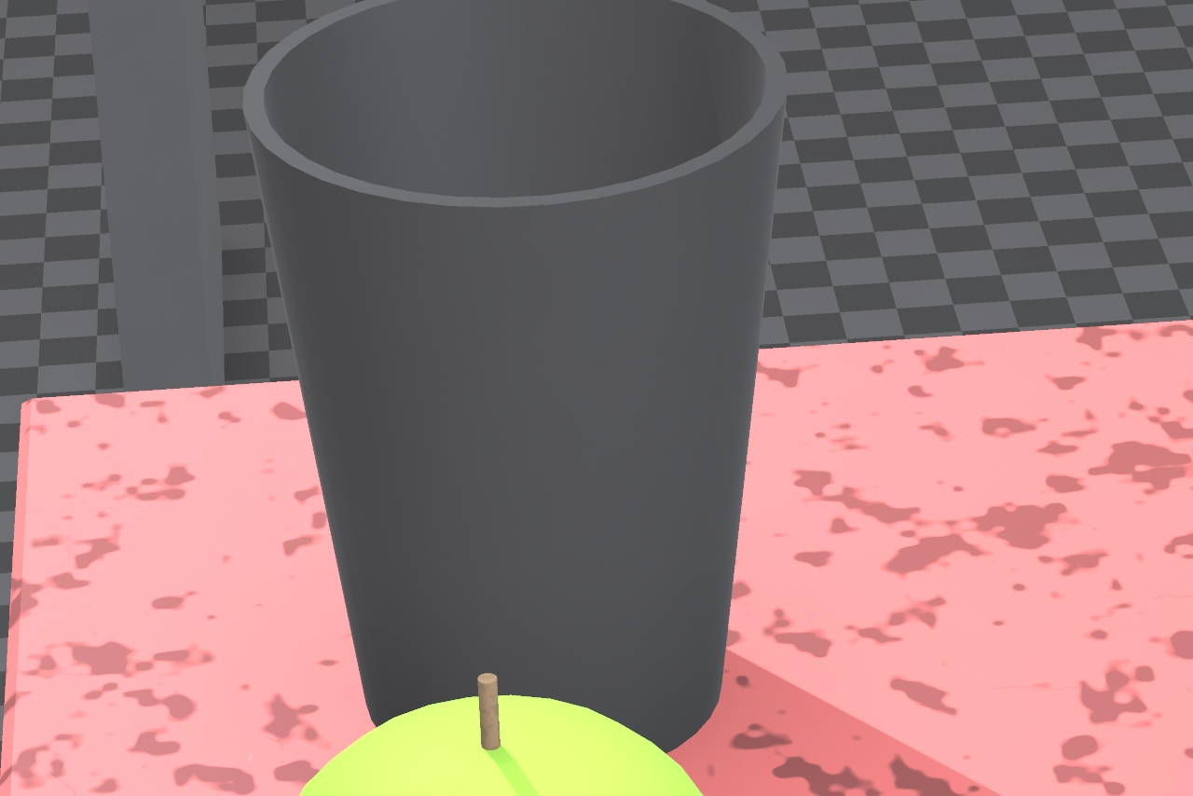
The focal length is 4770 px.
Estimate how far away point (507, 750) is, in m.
0.614
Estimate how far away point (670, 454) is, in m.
0.690
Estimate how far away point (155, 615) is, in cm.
76.3
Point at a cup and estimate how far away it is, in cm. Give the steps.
Position in the image: (527, 334)
Edge pixels: (291, 340), (754, 383)
Span in the image = sqrt((754 - 291)^2 + (383 - 340)^2) = 465 px
True span ≈ 6.8 cm
Distance from the camera = focal length * true span / span in the image = 4770 * 6.8 / 465 = 69.8 cm
